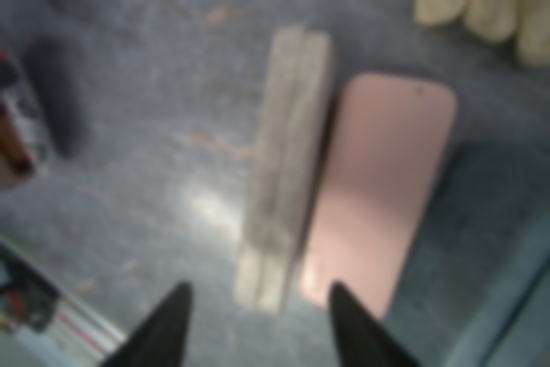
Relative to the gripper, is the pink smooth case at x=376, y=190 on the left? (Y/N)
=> N
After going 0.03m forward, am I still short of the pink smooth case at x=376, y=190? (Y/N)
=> Y
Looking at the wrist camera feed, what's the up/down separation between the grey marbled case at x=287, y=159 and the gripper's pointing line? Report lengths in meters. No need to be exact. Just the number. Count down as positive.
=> -0.05
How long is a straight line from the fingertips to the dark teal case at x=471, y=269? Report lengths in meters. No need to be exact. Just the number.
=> 0.12
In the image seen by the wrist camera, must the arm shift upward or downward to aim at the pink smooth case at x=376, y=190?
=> up
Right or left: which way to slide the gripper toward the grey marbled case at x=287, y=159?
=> right
